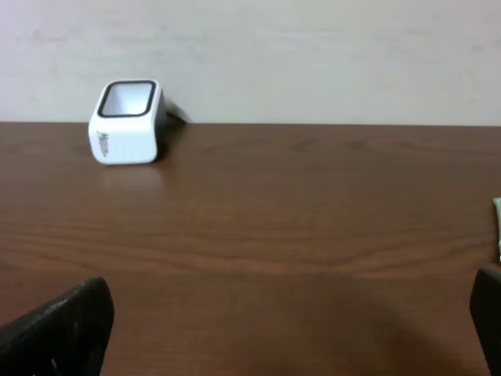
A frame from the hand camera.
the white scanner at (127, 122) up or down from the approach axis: down
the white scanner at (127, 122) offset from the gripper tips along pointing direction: 36.1 centimetres
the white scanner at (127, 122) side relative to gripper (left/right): left
